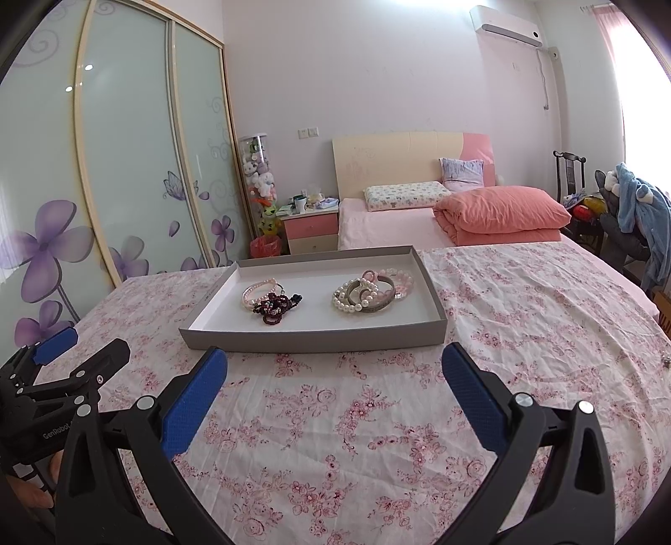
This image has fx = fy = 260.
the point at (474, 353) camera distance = 234 millimeters.
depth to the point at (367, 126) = 1983 millimeters.
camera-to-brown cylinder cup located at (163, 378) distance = Can't see any brown cylinder cup.
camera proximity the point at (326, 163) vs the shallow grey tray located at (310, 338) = The shallow grey tray located at (310, 338).
